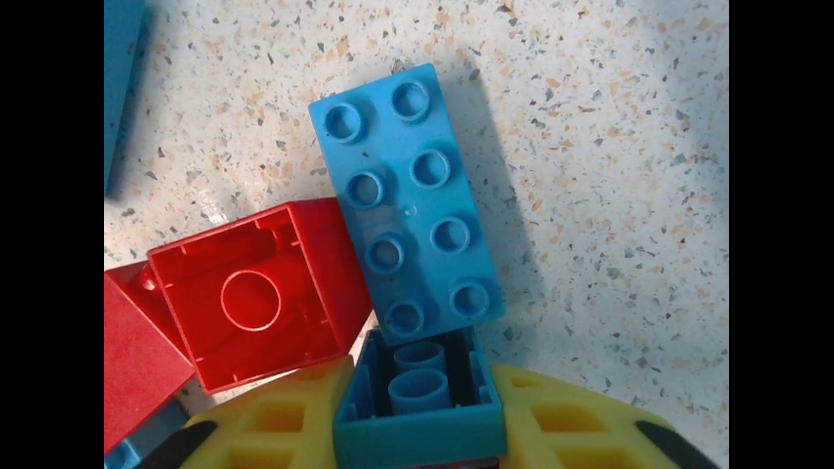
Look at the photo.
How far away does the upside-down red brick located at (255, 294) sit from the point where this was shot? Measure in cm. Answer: 7.8
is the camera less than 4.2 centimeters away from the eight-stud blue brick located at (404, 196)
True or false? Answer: false
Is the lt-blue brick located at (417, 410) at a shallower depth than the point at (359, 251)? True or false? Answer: true
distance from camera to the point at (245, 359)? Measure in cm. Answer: 7.8
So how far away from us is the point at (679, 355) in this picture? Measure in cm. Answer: 11.3
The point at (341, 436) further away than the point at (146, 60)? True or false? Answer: false
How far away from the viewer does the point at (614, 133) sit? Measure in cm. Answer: 10.5
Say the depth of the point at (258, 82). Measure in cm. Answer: 11.0
